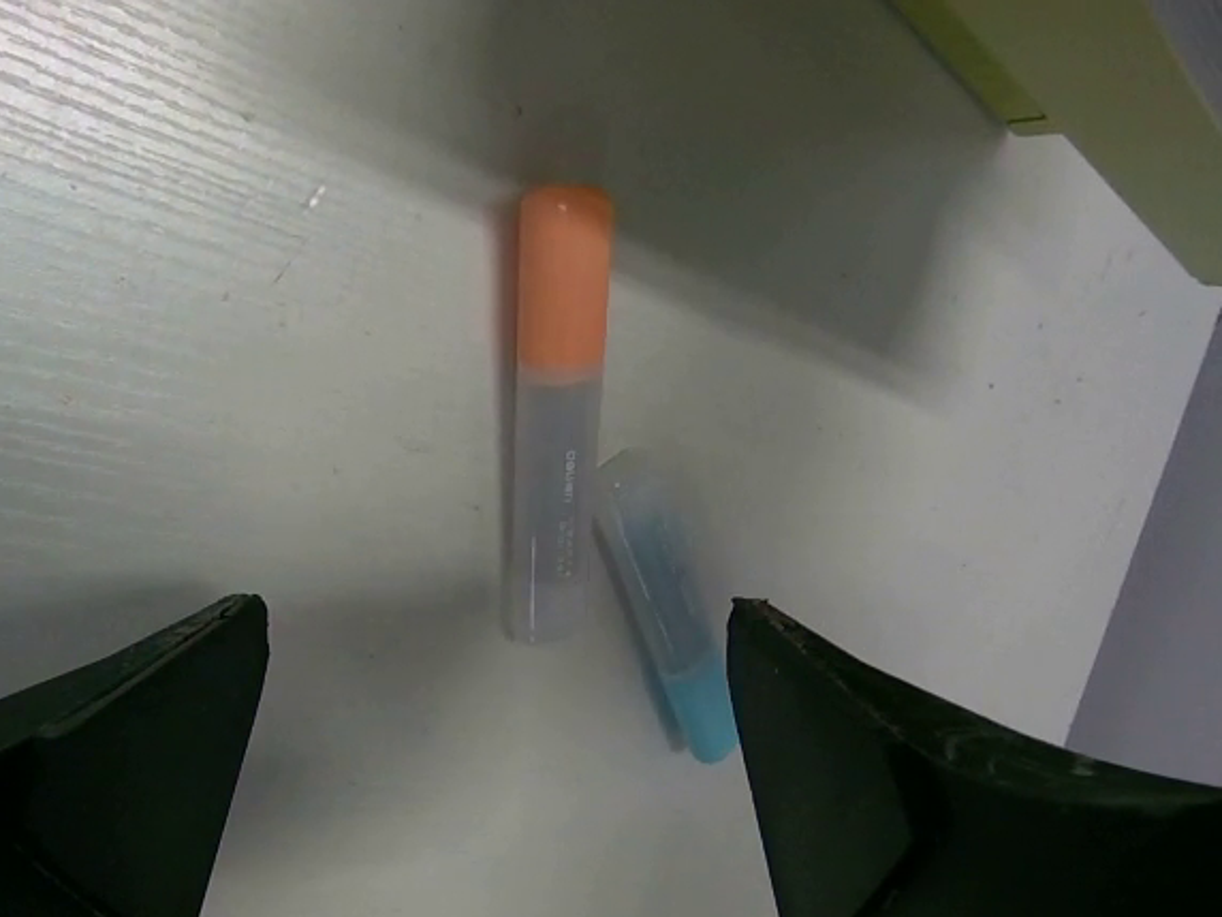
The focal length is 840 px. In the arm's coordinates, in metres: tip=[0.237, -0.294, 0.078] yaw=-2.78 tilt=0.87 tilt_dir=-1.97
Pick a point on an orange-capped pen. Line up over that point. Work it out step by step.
Orange-capped pen: at (565, 219)
Going straight down, the gripper lands at: (330, 531)
Gap right in the image ≈ 0.053 m
Gap up in the image ≈ 0.070 m
Image right, in the arm's axes = (cos(yaw), sin(yaw)) = (cos(-2.78), sin(-2.78)) = (-0.935, -0.354)
Image up, in the arm's axes = (-sin(yaw), cos(yaw)) = (0.354, -0.935)
Move = gap right · image right + gap up · image up = 0.053 · (-0.935, -0.354) + 0.070 · (0.354, -0.935) = (-0.025, -0.084) m
Goal = tip + move = (0.237, -0.294) + (-0.025, -0.084) = (0.212, -0.378) m
Distance to move = √((-0.025)² + (-0.084)²) = 0.088 m
Lined up before the move (within 0.02 m)? 0.088 ≥ 0.02, so no
